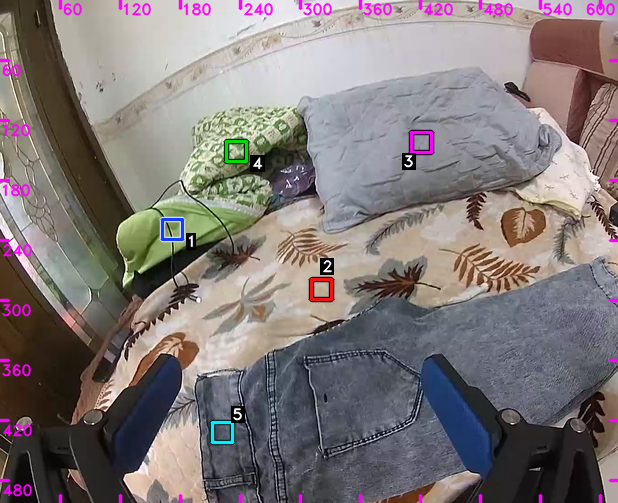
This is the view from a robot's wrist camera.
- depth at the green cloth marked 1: 24.7 in
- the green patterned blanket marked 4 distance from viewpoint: 27.0 in
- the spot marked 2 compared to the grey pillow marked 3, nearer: the spot marked 2
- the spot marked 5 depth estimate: 10.3 in
